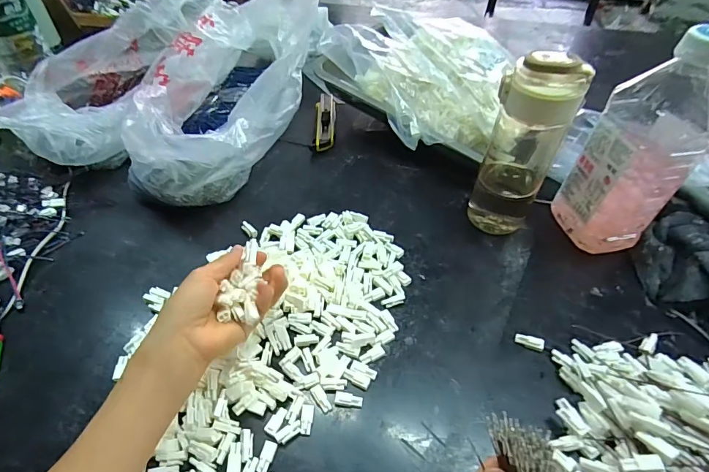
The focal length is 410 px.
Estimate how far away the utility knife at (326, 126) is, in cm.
65.6
